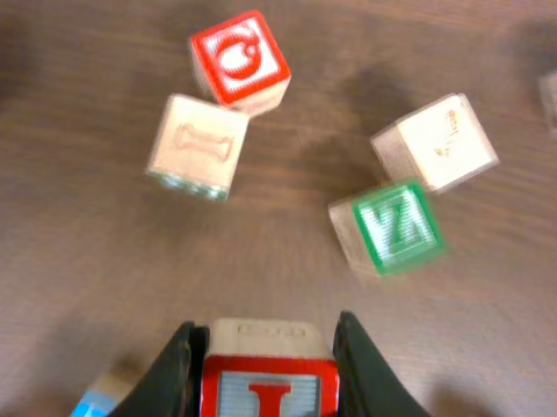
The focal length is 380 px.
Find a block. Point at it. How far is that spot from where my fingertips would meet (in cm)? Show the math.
Where the fingertips would meet: at (255, 342), depth ≈ 9.5 cm
Block: at (241, 70), depth ≈ 14.4 cm
Ahead = object depth - fingertip depth = 14.4 - 9.5 = 4.9 cm
Right of the fingertips ≈ -0.6 cm
Down from the fingertips ≈ -8.7 cm
Straight-line distance = √(ahead² + right² + down²) = √(4.9² + (-0.6)² + (-8.7)²) = 10.0 cm
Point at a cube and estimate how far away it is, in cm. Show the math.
Location: (433, 148)
Edges: (415, 113), (452, 185)
Span in the image = √((452 - 415)² + (185 - 113)²) = 81 px
Physical span ≈ 3.2 cm
Distance from the camera = focal length · physical span / span in the image = 380 · 3.2 / 81 = 15.0 cm
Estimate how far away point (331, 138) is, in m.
0.18
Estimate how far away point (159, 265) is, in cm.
16.6
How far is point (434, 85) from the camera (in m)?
0.18
